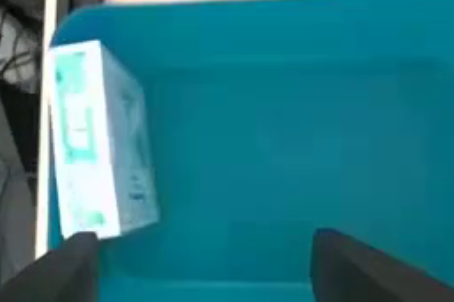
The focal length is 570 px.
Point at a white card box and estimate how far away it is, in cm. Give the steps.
Location: (99, 143)
Opposite edges: (87, 41), (111, 237)
Size in pixels = √((111 - 87)² + (237 - 41)²) = 197 px
True size ≈ 6.7 cm
Depth = focal length · true size / size in pixels = 570 · 6.7 / 197 = 19.4 cm
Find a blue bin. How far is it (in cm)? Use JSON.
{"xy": [338, 143], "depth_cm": 27.0}
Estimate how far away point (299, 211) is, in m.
0.270
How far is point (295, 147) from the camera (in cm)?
27.3
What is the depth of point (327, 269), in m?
0.097
